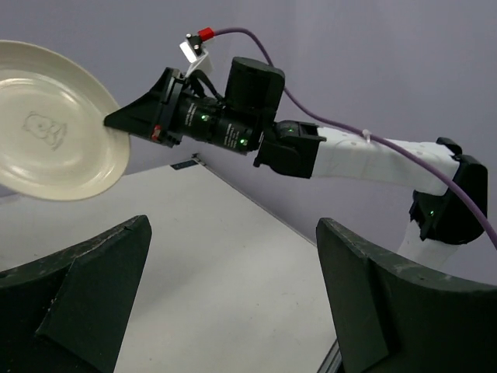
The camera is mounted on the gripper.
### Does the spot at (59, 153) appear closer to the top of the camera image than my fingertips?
yes

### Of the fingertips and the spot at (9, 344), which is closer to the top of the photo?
the fingertips

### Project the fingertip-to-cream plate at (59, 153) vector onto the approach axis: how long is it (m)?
0.182 m

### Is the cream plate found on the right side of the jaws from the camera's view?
no

